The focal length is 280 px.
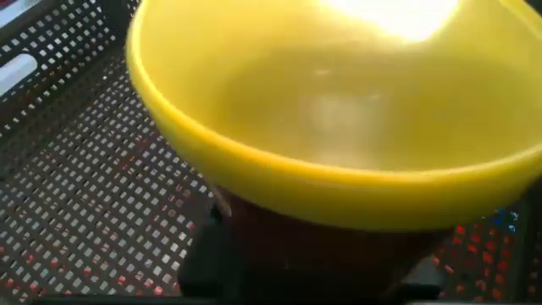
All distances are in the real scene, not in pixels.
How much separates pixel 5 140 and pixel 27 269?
14.3 cm

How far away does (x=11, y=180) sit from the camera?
26.7 centimetres

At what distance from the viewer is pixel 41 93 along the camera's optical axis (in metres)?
0.30

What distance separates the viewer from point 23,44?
0.919 ft

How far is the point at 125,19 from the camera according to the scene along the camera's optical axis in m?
0.32

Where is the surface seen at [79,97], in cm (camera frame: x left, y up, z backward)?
(21.4, 6.6, -30.3)

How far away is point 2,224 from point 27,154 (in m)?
0.07

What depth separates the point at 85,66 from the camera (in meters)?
0.32

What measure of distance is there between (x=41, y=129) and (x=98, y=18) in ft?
0.46

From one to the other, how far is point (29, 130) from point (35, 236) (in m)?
0.12

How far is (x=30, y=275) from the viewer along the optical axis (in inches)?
9.11

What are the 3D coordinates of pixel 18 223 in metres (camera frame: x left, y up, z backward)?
(0.232, -0.061, -0.249)

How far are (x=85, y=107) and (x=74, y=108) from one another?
0.038ft

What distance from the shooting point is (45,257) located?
0.775 feet

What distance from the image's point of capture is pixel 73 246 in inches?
9.40

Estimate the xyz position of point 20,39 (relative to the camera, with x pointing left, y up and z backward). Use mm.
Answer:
(256, 119, -278)

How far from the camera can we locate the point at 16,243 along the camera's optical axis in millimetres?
241
